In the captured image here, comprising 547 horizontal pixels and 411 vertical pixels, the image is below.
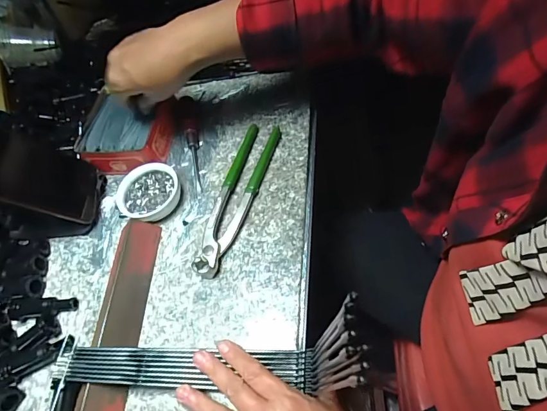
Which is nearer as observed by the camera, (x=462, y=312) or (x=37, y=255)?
(x=462, y=312)

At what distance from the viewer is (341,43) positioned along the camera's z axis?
38.0 centimetres

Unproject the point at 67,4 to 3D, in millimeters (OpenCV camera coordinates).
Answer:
(-343, -333, 638)

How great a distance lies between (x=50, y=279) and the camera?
0.438m

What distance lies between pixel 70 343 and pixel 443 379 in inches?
14.81

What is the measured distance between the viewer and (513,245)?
25.3 cm

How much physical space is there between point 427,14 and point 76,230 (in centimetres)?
43.1

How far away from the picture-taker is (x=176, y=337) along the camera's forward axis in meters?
0.372

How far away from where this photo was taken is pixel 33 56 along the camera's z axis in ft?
2.093

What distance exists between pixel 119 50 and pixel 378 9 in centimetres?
26.3

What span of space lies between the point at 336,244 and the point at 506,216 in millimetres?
399

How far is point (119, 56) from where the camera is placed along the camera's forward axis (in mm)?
399

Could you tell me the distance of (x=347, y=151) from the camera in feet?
2.986

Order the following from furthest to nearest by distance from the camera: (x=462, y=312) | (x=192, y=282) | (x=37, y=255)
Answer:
(x=37, y=255) → (x=192, y=282) → (x=462, y=312)

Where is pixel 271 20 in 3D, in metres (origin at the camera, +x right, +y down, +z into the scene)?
(-0.002, -0.174, 0.361)

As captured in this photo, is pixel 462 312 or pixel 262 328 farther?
pixel 262 328

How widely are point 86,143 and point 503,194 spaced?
1.474ft

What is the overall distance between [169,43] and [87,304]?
0.939ft

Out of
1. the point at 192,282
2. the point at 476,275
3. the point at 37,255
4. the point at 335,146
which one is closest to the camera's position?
the point at 476,275

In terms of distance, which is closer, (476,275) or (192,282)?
(476,275)

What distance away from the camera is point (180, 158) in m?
0.493

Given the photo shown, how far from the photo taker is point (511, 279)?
260 mm

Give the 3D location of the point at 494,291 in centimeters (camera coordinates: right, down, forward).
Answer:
(15.7, 6.1, 27.3)
